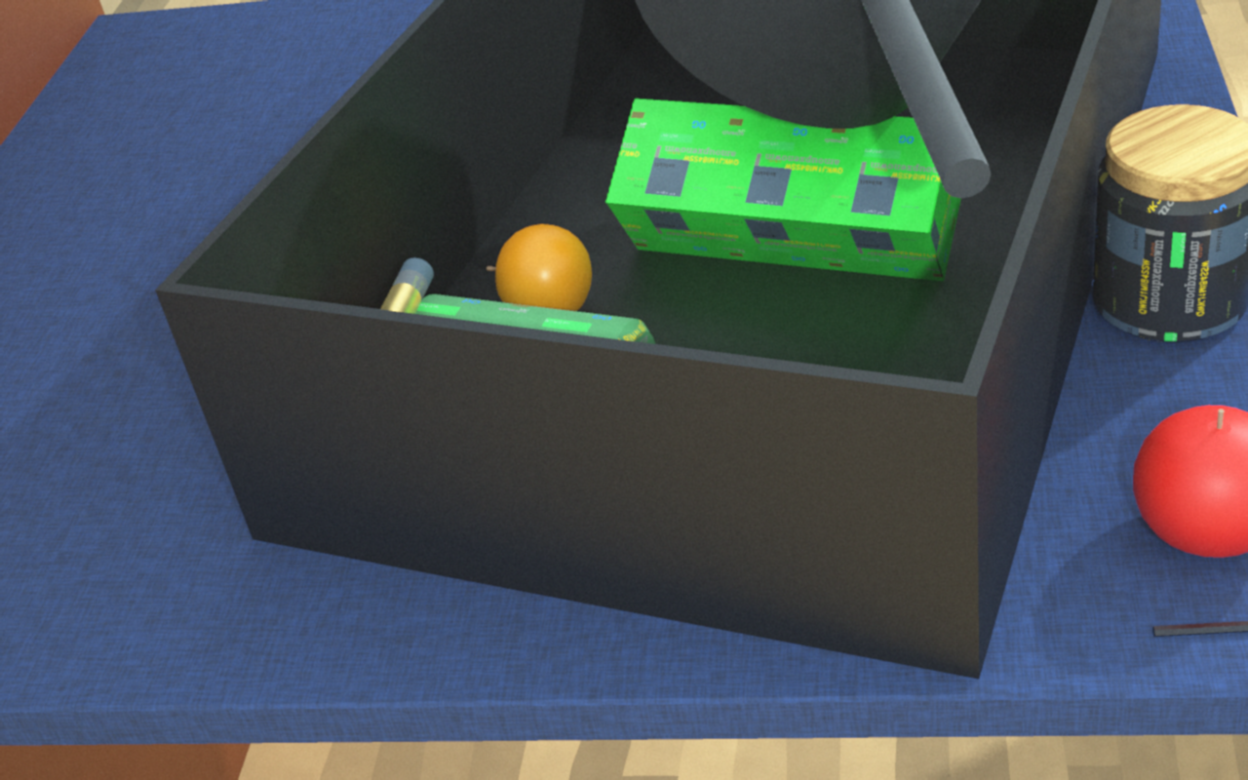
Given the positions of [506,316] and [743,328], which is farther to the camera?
[743,328]

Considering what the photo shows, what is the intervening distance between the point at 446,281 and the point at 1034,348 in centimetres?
41.6

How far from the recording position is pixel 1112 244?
0.906m

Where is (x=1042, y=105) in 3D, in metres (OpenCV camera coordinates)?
(0.289, -0.196, 1.137)

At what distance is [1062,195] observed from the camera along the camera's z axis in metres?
0.810

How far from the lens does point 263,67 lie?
4.467 feet

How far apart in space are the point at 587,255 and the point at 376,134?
14.6cm

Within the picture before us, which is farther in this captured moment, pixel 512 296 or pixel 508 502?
pixel 512 296

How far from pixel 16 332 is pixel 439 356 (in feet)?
1.554

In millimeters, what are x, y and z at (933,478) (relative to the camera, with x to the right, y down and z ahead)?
(130, 37, 691)

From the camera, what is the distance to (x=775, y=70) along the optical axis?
91.2 centimetres

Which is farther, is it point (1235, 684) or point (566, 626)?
point (566, 626)

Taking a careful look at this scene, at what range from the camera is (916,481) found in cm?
69.5

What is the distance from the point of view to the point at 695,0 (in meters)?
0.910

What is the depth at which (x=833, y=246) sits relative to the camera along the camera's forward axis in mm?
989

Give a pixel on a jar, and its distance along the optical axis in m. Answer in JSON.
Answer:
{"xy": [1173, 224], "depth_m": 0.872}

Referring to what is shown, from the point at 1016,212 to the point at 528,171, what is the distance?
33.6cm

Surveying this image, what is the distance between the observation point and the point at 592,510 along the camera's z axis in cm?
78.5
